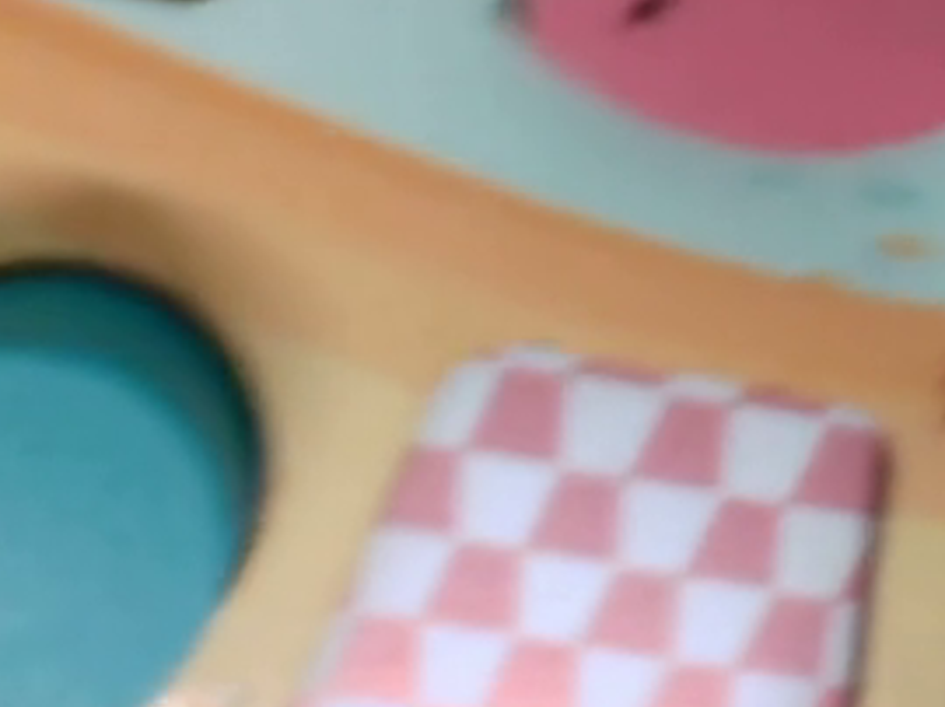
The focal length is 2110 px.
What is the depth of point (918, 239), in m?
0.111
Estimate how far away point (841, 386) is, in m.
0.114
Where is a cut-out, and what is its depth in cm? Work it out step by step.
Position in the image: (582, 684)
Edges: (347, 602), (857, 670)
Span in pixels = sqrt((857 - 347)^2 + (670 - 602)^2) = 515 px
Real span ≈ 3.0 cm
Distance from the camera = focal length * real span / span in pixels = 2110 * 3.0 / 515 = 12.3 cm
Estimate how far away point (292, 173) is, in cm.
10.6
